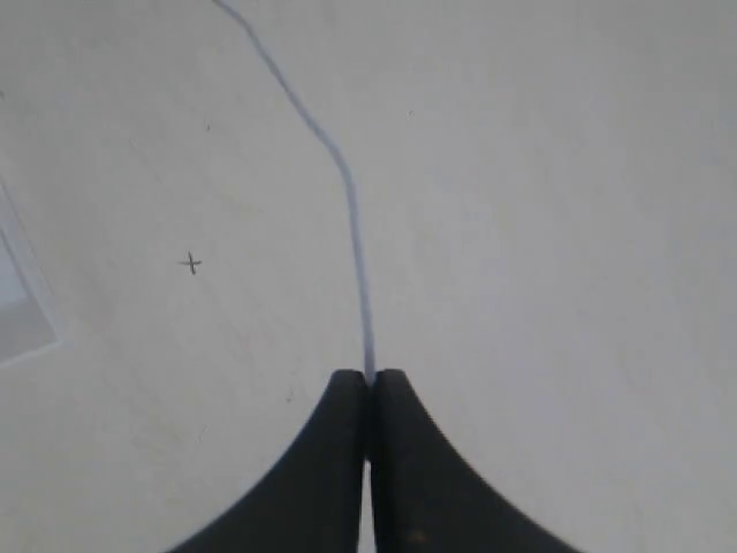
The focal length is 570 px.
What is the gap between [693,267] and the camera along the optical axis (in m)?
0.305

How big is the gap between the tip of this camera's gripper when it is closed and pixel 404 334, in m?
0.163

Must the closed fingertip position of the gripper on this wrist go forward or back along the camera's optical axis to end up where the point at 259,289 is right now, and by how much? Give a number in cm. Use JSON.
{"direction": "forward", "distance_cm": 15.0}

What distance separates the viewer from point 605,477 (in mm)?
301

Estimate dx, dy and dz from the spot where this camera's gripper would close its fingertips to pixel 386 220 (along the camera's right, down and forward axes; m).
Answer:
(0.010, -0.048, 0.158)

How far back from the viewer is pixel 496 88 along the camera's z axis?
284 mm

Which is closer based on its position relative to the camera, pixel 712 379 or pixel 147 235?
pixel 147 235

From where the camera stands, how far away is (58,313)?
0.843 ft

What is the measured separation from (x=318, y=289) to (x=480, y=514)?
21.0 cm

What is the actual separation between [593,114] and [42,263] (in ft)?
0.899

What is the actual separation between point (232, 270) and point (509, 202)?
14.1 cm

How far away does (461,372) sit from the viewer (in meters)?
0.287

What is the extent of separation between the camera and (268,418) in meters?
0.273

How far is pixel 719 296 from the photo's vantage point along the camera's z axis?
0.308 m

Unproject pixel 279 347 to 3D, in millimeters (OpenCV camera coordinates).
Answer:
(-42, 45, 273)

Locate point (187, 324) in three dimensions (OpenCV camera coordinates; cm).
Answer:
(-8.4, 3.3, 26.6)

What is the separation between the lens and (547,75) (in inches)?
11.33

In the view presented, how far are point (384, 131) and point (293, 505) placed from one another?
0.226 meters

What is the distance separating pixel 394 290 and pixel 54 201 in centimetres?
16.0

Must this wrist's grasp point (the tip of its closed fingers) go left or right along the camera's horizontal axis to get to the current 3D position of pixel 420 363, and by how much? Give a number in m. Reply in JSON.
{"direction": "right", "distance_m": 0.028}

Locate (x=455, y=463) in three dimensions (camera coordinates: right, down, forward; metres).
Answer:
(0.013, 0.030, 0.082)

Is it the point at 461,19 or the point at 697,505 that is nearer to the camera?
the point at 461,19

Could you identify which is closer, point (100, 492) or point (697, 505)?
point (100, 492)

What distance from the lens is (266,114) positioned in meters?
0.267
